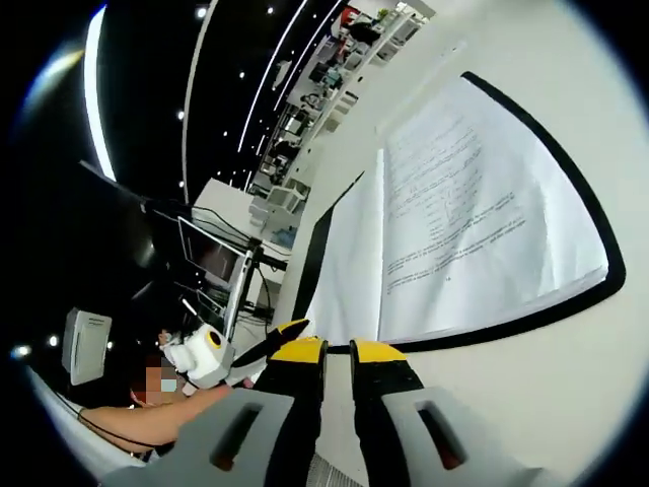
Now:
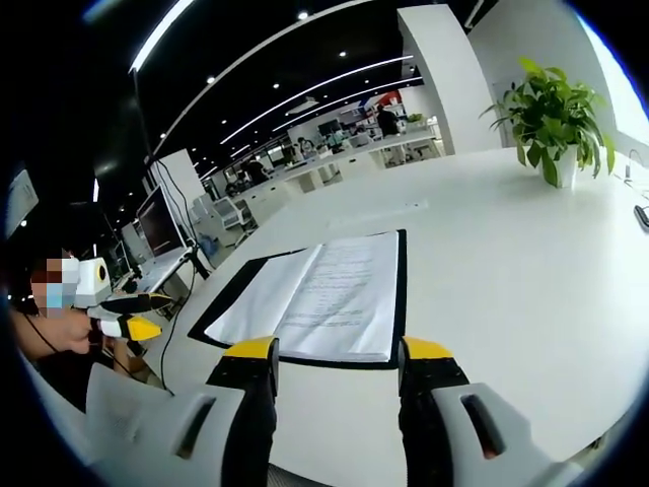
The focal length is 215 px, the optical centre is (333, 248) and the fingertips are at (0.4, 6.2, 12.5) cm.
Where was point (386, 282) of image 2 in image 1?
[508, 128]
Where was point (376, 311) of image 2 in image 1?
[539, 181]
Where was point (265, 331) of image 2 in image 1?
[367, 311]
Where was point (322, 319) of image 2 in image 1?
[451, 245]
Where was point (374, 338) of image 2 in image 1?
[573, 238]
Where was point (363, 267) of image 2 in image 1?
[457, 134]
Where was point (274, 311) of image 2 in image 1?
[368, 272]
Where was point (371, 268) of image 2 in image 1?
[470, 127]
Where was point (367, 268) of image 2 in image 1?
[464, 131]
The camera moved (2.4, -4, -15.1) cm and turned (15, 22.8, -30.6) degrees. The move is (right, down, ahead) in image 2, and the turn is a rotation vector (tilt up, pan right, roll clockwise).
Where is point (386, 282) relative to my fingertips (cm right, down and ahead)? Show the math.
In image 1: (508, 128)
Lens distortion: too large to triangulate
Depth by eye ≈ 32.3 cm
Right of the camera ≈ 8.3 cm
Down from the camera ≈ 5.3 cm
From the fingertips = (right, down, depth) − fingertips = (8.3, 5.3, 32.3) − (0.4, 6.2, 12.5) = (7.9, -0.9, 19.8) cm
Between the fingers? no
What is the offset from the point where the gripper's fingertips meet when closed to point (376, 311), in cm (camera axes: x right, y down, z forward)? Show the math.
In image 1: (539, 181)
Lens distortion: too large to triangulate
Depth by eye ≈ 27.5 cm
Right of the camera ≈ 5.8 cm
Down from the camera ≈ 8.5 cm
From the fingertips = (right, down, depth) − fingertips = (5.8, 8.5, 27.5) − (0.4, 6.2, 12.5) = (5.4, 2.3, 15.0) cm
Between the fingers? no
